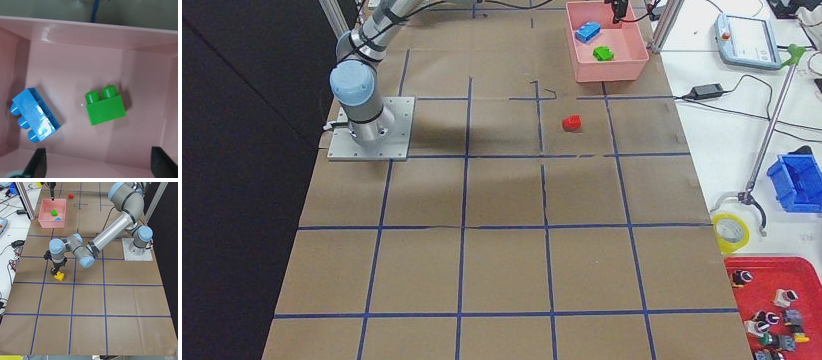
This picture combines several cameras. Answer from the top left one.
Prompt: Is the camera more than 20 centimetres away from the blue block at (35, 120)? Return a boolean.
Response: true

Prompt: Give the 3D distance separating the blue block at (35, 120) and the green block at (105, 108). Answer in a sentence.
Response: The green block at (105, 108) lies at a distance from the blue block at (35, 120) of about 13.0 centimetres.

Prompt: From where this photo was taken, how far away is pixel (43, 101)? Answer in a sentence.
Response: In camera coordinates, pixel (43, 101) has a depth of 33.0 centimetres.

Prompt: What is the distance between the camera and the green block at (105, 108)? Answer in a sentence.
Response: The green block at (105, 108) appears at a camera distance of 30.3 centimetres.

